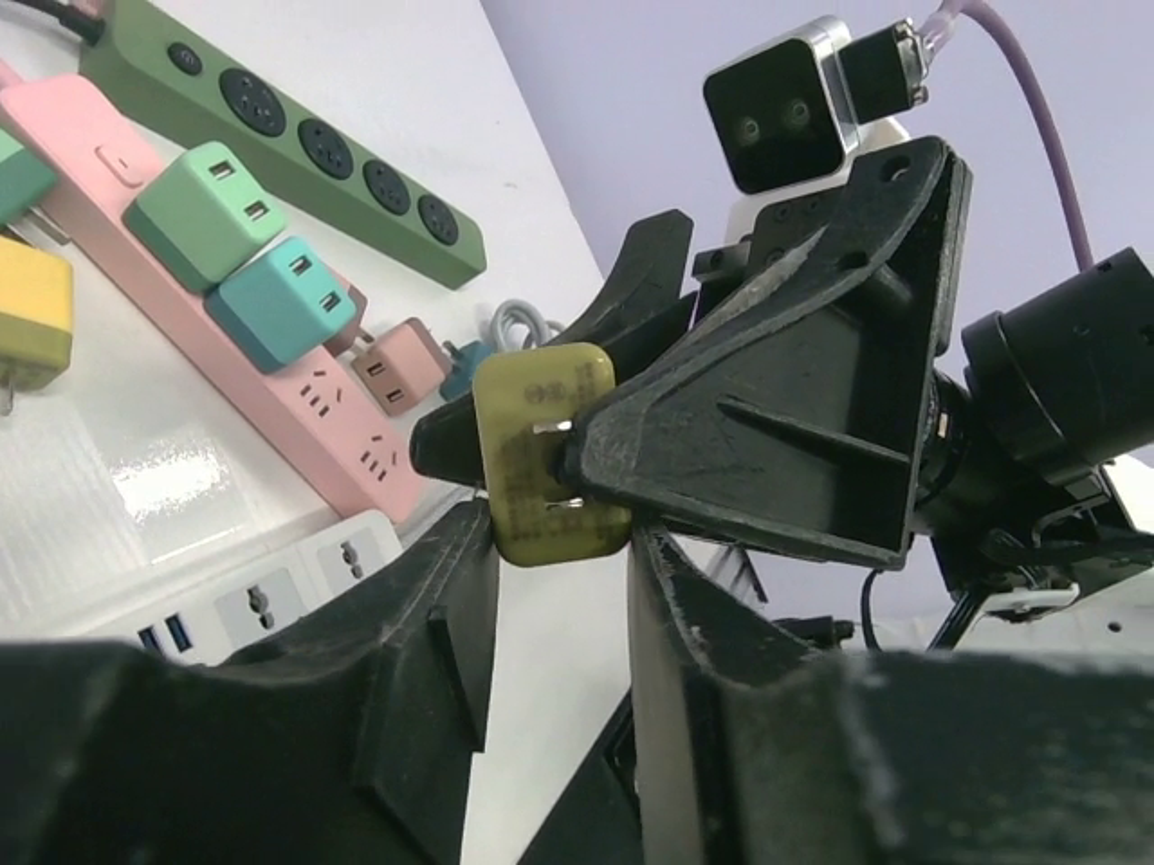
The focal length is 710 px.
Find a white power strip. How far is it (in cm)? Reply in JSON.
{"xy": [199, 626], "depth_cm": 24.2}
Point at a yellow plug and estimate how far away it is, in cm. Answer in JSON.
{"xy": [33, 278], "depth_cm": 23.9}
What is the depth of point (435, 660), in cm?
7.8
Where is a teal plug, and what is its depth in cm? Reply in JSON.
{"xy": [282, 305], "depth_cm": 28.0}
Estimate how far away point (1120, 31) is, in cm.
58.8
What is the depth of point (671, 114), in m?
0.724
